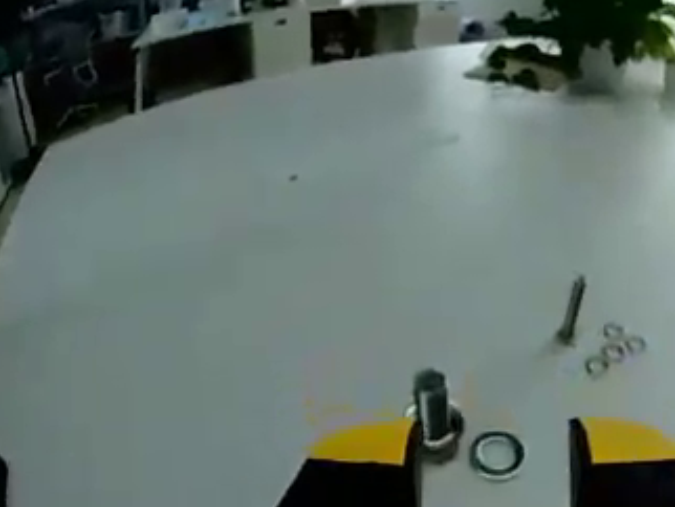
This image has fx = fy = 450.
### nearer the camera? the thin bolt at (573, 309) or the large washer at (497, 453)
The large washer.

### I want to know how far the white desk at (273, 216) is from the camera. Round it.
51 centimeters.

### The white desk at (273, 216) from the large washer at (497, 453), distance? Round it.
35 centimeters.

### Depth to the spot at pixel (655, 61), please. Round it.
81 centimeters.

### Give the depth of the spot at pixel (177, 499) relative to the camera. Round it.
25 centimeters.

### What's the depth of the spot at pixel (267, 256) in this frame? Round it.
45 centimeters.

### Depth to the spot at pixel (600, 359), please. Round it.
28 centimeters.

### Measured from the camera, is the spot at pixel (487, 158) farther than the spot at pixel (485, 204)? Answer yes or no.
Yes.

